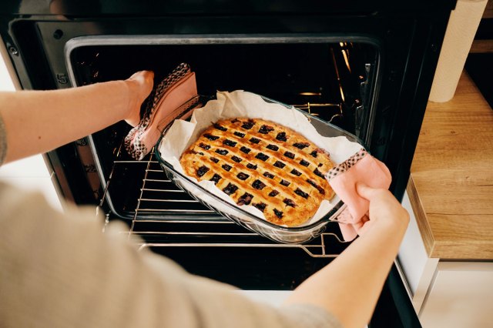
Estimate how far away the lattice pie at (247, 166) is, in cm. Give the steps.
Edges: (206, 128), (329, 200)
Actual size ≈ 36.3 cm
Apparent size = √((329 - 206)² + (200 - 128)²) = 143 px
Focal length ≈ 430 px
Depth = focal length × actual size / apparent size = 430 × 36.3 / 143 = 109.2 cm
